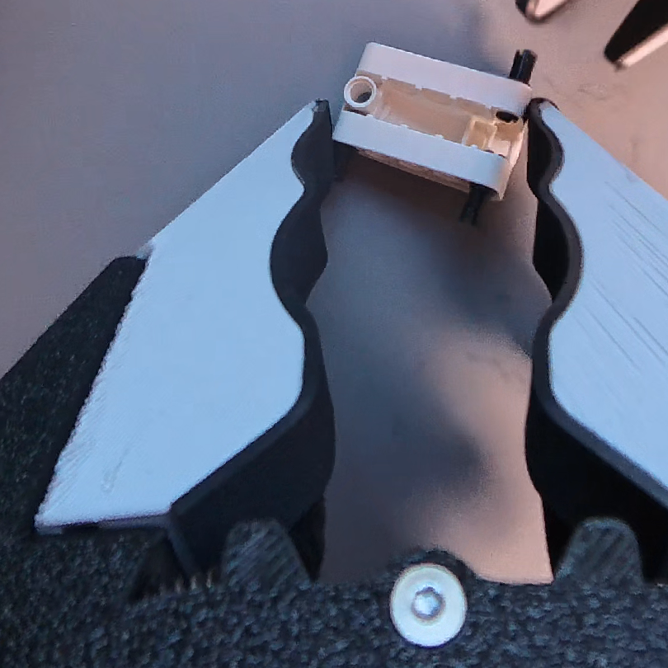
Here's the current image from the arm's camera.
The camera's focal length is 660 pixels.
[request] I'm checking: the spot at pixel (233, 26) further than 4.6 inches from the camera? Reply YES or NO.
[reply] YES
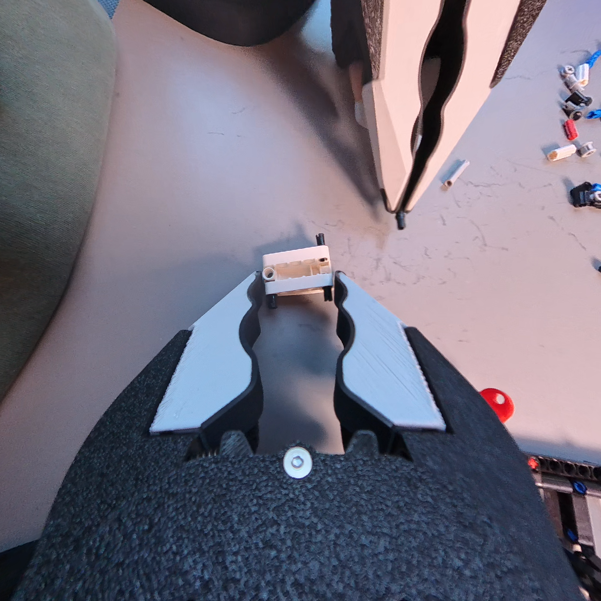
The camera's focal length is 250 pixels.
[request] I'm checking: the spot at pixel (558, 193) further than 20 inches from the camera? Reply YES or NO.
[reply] NO
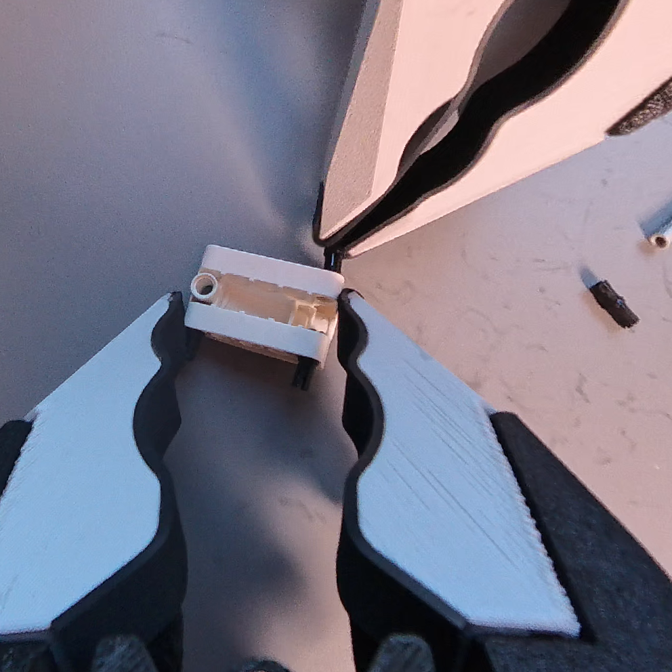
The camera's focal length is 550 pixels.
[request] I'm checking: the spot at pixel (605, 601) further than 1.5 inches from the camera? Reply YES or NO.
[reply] YES
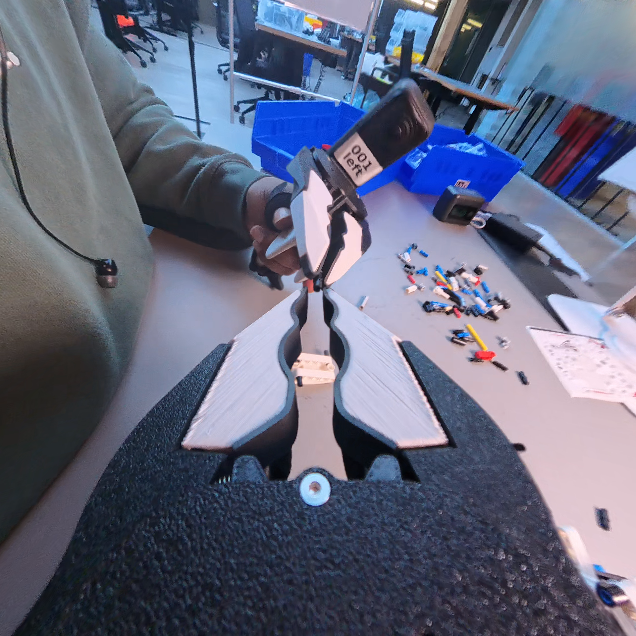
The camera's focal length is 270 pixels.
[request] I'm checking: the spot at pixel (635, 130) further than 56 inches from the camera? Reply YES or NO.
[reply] YES
